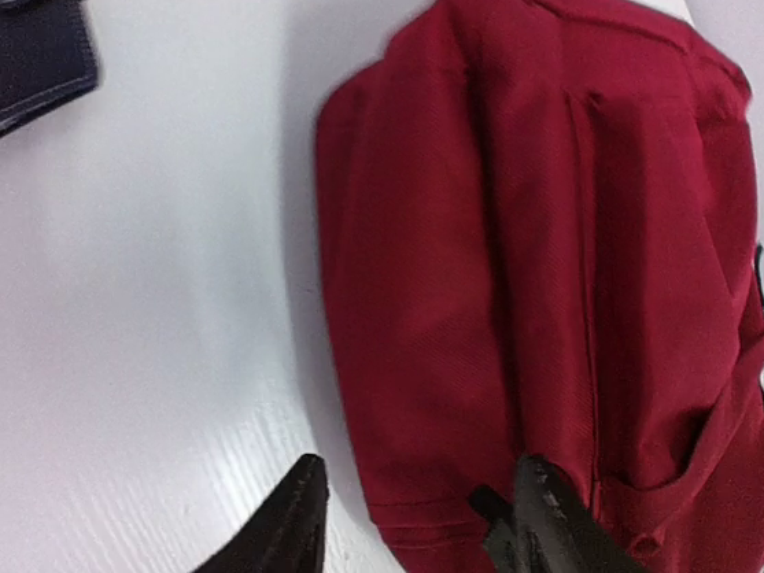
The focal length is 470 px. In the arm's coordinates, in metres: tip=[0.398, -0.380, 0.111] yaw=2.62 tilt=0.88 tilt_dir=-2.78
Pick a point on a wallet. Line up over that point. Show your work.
Wallet: at (47, 55)
Going straight down, the gripper lands at: (275, 402)
Gap right in the image: about -0.107 m
Gap up in the image: about 0.122 m
Image right, in the arm's axes = (cos(yaw), sin(yaw)) = (cos(2.62), sin(2.62)) = (-0.867, 0.498)
Image up, in the arm's axes = (-sin(yaw), cos(yaw)) = (-0.498, -0.867)
Move = gap right * image right + gap up * image up = -0.107 * (-0.867, 0.498) + 0.122 * (-0.498, -0.867) = (0.032, -0.159) m
New position = tip + move = (0.398, -0.380) + (0.032, -0.159) = (0.430, -0.539) m
Distance to move = sqrt(0.032^2 + (-0.159)^2) = 0.162 m
Lined up to begin with (within 0.02 m)? 0.162 >= 0.02, so no
